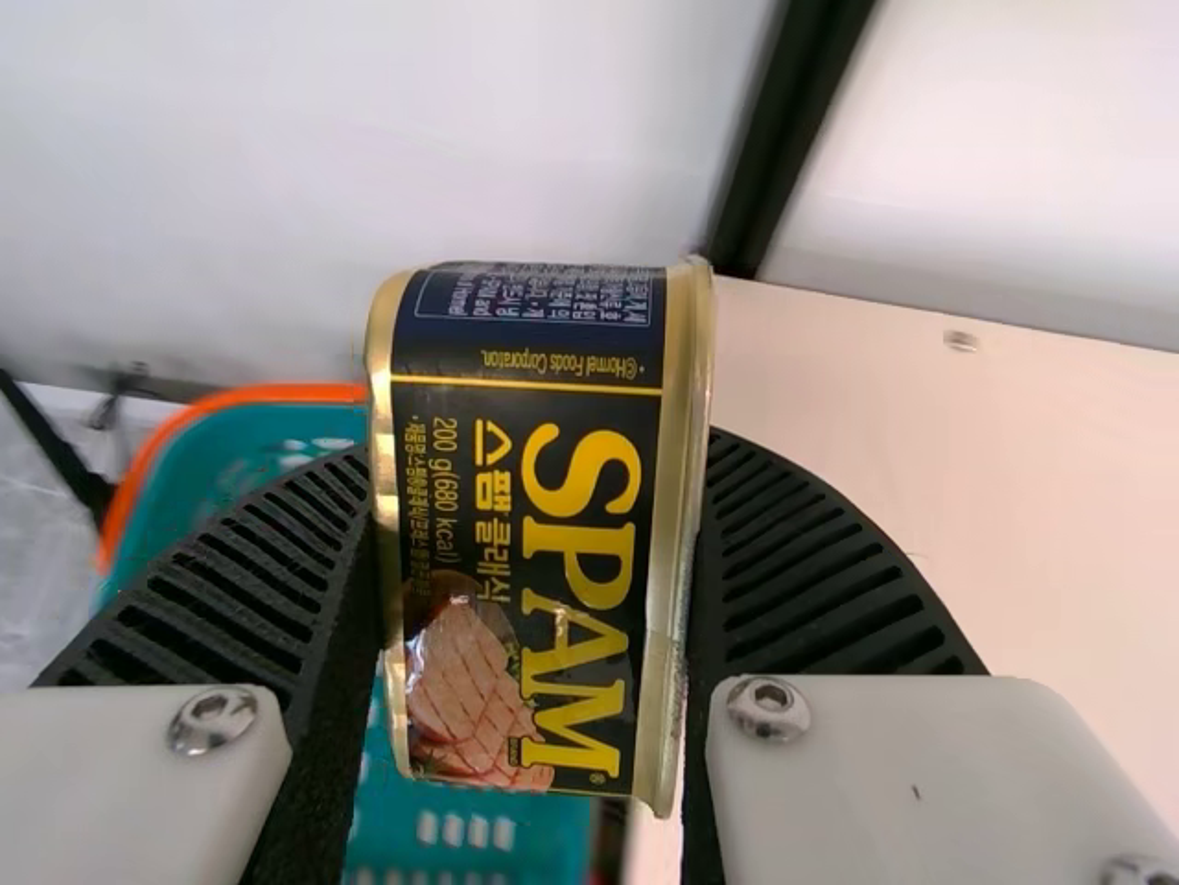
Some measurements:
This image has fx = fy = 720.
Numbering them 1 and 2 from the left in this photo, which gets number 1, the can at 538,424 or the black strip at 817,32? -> the can
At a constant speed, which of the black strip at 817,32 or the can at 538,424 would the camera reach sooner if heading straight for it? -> the can
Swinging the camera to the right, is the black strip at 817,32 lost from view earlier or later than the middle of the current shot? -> later
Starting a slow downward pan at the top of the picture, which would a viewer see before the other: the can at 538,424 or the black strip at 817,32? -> the black strip
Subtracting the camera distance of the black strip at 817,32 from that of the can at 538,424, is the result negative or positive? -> negative
